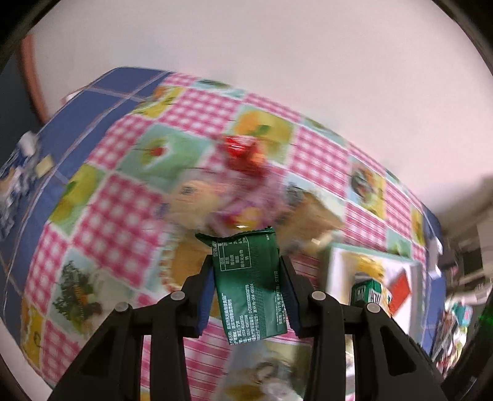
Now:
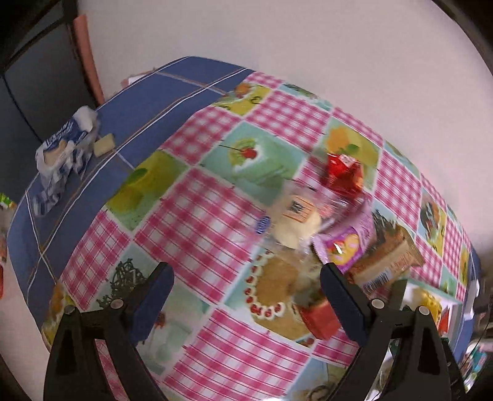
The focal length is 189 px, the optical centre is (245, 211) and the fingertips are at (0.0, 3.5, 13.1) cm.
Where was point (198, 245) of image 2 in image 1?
[119, 240]
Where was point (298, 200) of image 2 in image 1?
[191, 184]
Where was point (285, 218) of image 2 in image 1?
[178, 201]
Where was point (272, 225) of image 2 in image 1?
[171, 210]
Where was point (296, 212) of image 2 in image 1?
[187, 195]
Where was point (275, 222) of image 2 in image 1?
[172, 207]
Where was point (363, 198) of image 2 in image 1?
[268, 173]
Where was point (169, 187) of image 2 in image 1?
[94, 193]
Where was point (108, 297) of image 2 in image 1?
[60, 298]
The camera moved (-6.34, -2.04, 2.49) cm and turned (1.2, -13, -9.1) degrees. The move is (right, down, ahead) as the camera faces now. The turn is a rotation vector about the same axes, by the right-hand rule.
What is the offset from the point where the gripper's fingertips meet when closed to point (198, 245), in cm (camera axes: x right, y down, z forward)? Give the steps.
Match in image 1: (119, 240)
Lens distortion: too large to triangulate
Estimated depth ≈ 20.5 cm
Right of the camera ≈ -5.3 cm
Down from the camera ≈ 3.8 cm
Offset = (right, down, depth) − fingertips = (-5.3, 3.8, 20.5) − (0.0, 3.5, 13.1) = (-5.3, 0.3, 7.4) cm
Between the fingers? no
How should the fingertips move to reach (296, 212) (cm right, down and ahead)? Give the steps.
Match in image 1: (187, 195)
Lens distortion: small
With the camera's turn undone = (187, 195) rotated by (-1.2, 13, 9.1) degrees = (234, 194)
Shift in x = 234 − 296 = -62 px
Pixels from centre = 234 − 245 = -11 px
Depth = (focal length × move right − pixels from centre × move ahead) / shift = (189 × (-6.34) − (-11) × 2.49) / (-62) = (-1198.26 − (-27.39)) / (-62) = -1170.87 / (-62) = 18.9 cm
Right of the camera ≈ 5.3 cm
Down from the camera ≈ 0.1 cm
Offset = (right, down, depth) − fingertips = (5.3, 0.1, 18.9) − (0.0, 3.5, 13.1) = (5.3, -3.4, 5.8) cm
Between the fingers? no
